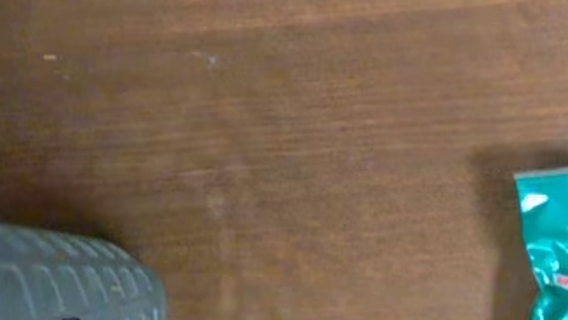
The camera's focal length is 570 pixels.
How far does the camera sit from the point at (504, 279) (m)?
~0.368 m

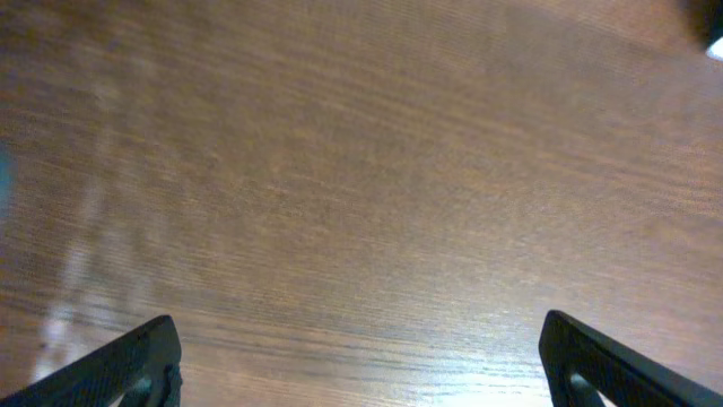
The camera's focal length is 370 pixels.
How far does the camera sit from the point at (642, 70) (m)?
~0.260 m

